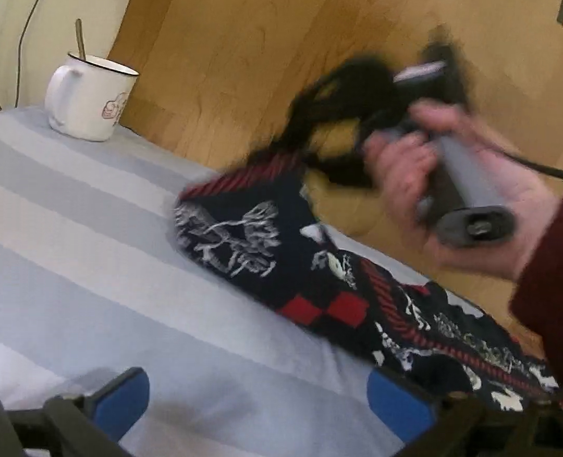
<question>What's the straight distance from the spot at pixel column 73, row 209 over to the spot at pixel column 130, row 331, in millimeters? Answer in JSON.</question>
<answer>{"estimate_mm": 116}</answer>
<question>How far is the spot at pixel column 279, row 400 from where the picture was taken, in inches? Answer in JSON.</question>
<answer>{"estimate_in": 7.3}</answer>
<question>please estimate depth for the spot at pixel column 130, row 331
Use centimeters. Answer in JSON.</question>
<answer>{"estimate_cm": 17.6}</answer>
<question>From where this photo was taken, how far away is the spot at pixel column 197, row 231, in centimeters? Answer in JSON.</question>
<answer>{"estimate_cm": 26.7}</answer>
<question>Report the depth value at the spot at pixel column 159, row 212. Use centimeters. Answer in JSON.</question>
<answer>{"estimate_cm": 30.1}</answer>
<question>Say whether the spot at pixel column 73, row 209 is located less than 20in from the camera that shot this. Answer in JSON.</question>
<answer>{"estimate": true}</answer>
